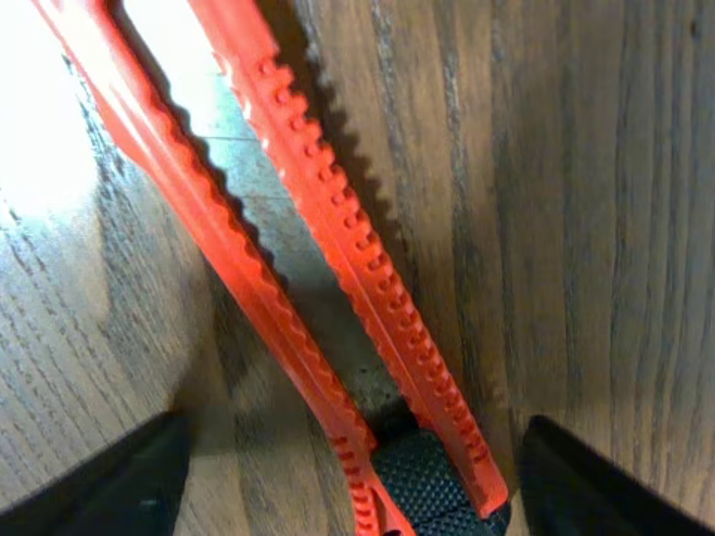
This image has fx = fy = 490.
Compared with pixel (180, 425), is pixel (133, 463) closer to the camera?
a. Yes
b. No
a. Yes
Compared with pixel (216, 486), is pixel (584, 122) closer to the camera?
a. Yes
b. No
a. Yes
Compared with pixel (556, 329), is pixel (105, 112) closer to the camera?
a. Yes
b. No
a. Yes
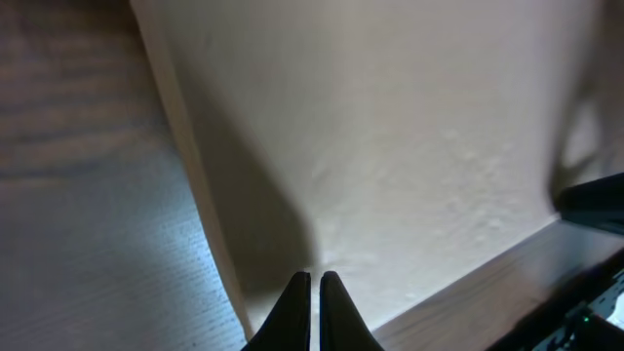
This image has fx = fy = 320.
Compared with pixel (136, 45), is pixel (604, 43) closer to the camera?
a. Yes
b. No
b. No
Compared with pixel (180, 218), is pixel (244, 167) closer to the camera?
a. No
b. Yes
b. Yes
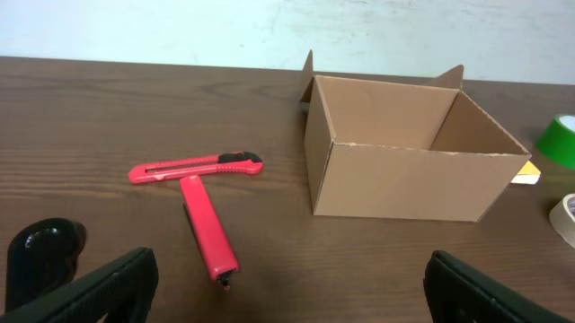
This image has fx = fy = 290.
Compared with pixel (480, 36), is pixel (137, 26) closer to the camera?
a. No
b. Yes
b. Yes
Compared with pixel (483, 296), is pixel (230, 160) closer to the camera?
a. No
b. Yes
a. No
